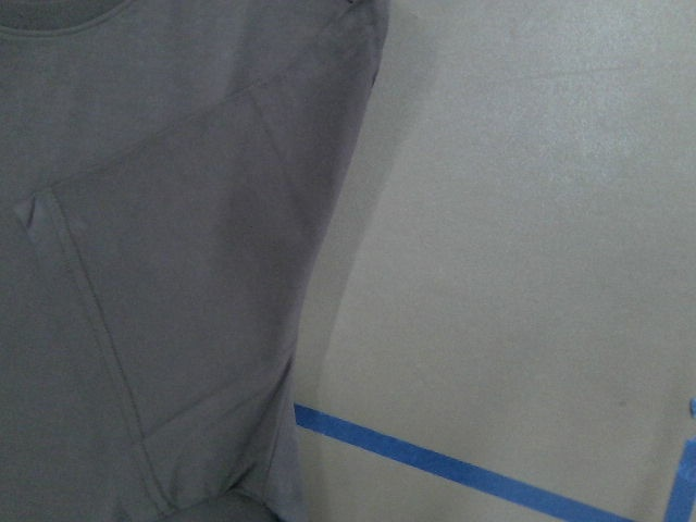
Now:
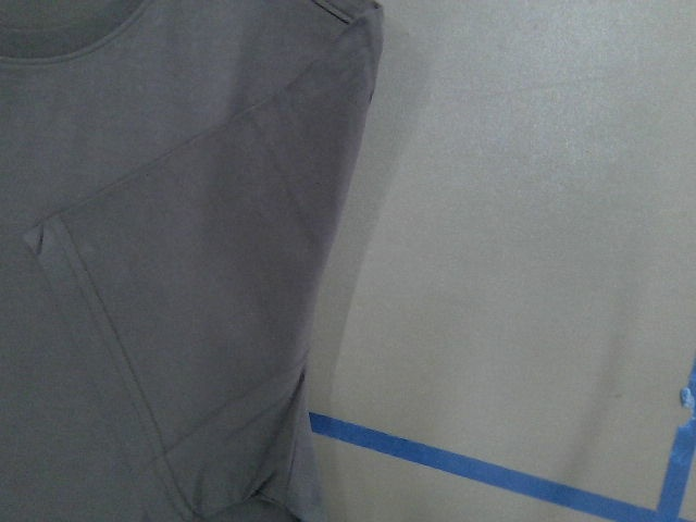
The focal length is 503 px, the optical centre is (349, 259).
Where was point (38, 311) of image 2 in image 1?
[24, 285]
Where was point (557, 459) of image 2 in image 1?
[554, 467]
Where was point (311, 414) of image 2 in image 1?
[296, 406]
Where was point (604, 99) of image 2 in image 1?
[618, 90]
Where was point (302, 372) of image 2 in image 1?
[289, 361]
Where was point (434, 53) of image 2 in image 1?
[442, 37]
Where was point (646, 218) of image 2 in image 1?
[659, 215]
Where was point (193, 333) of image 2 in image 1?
[179, 315]
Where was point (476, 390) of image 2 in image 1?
[471, 390]
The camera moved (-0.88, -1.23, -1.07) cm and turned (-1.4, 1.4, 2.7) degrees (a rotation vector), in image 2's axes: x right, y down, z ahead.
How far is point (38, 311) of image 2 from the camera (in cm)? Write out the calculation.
Match in image 1: (24, 285)
Lens distortion: small
Corrected for the turn = (24, 285) rotated by (1.4, -1.4, -2.7) degrees = (8, 289)
Disparity in x = 8 - 38 = -30 px
Pixels from centre = 8 - 349 = -341 px
Depth = (focal length · move right - pixels from centre · move ahead) / disparity = (503 · (-0.88) - (-341) · (-1.07)) / (-30) = (-442.64 - 364.87) / (-30) = -807.51 / (-30) = 26.9 cm
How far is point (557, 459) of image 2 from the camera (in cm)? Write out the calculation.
Match in image 1: (554, 467)
Lens distortion: small
Corrected for the turn = (554, 467) rotated by (1.4, -1.4, -2.7) degrees = (547, 441)
Disparity in y = 441 - 459 = -18 px
Pixels from centre = 441 - 259 = 182 px
Depth = (focal length · move down - pixels from centre · move ahead) / disparity = (503 · (-1.23) - 182 · (-1.07)) / (-18) = (-618.69 - (-194.74)) / (-18) = -423.95 / (-18) = 23.6 cm
